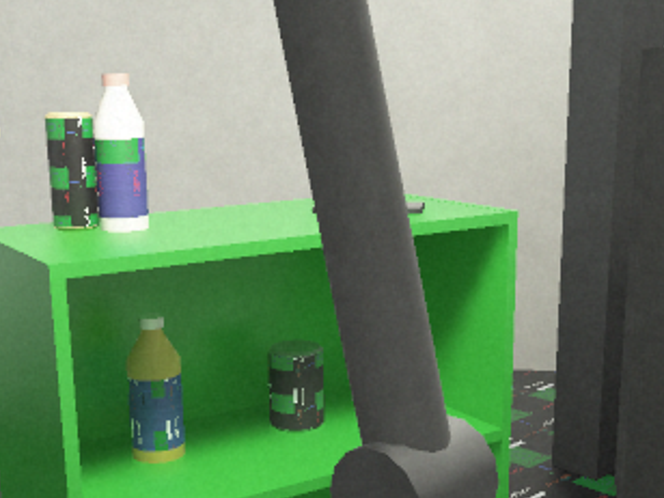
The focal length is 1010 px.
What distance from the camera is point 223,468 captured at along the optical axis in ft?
3.975

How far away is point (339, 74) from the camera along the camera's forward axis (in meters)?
0.468

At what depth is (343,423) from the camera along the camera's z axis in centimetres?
136.7

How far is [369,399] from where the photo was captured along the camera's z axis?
0.473m

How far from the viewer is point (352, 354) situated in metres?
0.477

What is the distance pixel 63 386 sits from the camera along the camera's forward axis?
0.993 meters

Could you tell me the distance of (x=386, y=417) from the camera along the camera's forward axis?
46.9cm

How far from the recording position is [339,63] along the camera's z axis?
468mm

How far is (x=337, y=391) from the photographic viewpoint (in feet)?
4.950
